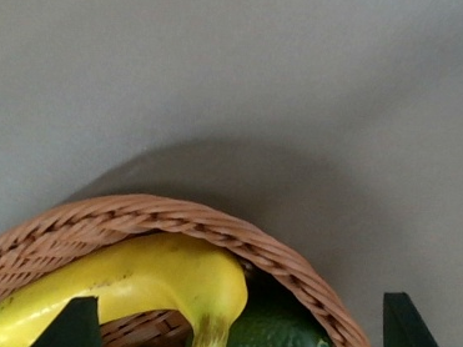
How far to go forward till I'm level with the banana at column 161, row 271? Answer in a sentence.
Along the tool axis, the banana sits beyond the tool tip by 2.9 in.
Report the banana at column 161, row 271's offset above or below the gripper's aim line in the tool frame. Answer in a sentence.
For the arm to point straight at the banana at column 161, row 271, its up/down shift in the tool frame is 0.8 in down.
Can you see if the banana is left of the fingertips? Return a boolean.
true
